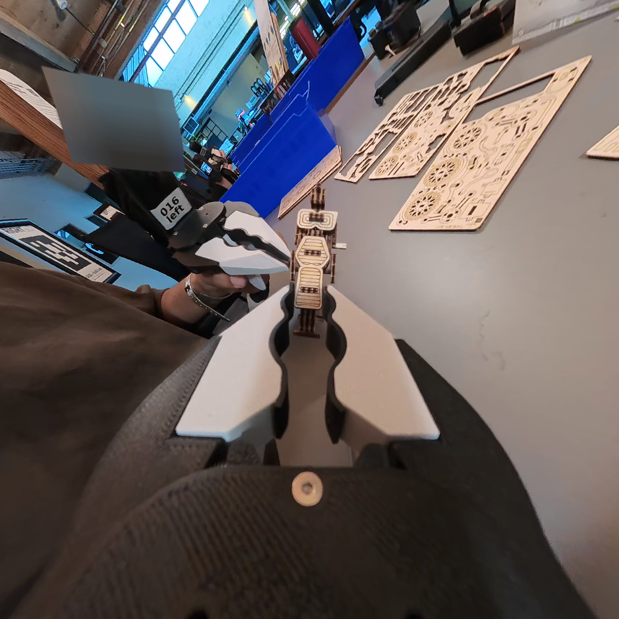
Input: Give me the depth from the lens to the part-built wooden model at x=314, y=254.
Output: 14.6 cm
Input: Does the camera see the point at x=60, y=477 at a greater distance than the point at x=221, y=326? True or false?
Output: false
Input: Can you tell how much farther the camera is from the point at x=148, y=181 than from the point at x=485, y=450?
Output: 18.0 cm
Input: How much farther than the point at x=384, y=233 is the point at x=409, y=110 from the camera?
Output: 10.7 cm
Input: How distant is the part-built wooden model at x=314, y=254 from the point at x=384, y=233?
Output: 14.9 cm
